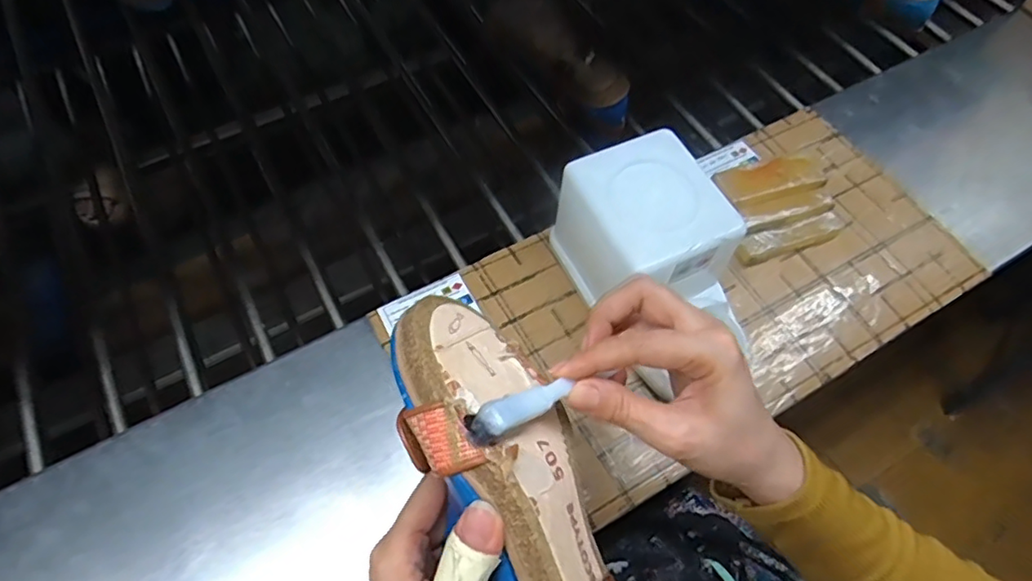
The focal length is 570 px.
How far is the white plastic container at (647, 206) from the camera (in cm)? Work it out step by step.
Edge pixels: (550, 230), (746, 230)
Actual span ≈ 15.5 cm
Span in pixels = 746 - 550 = 196 px
Distance from the camera = focal length × actual span / span in pixels = 570 × 15.5 / 196 = 45.1 cm
